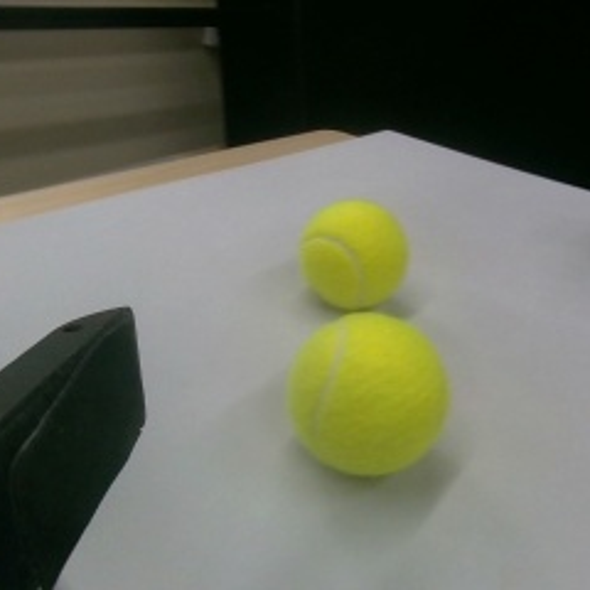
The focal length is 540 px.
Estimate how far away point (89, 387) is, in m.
0.077
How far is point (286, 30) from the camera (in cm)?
130.2
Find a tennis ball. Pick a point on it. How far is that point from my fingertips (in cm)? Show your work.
Where the fingertips would meet: pixel (375, 330), depth ≈ 11.4 cm
Tennis ball: pixel (367, 404), depth ≈ 19.3 cm
Forward = object depth - fingertip depth = 19.3 - 11.4 = 7.9 cm
Right of the fingertips ≈ 0.4 cm
Down from the fingertips ≈ 3.2 cm
Straight-line distance = √(forward² + right² + down²) = √(7.9² + 0.4² + 3.2²) = 8.5 cm
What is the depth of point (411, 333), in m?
0.214
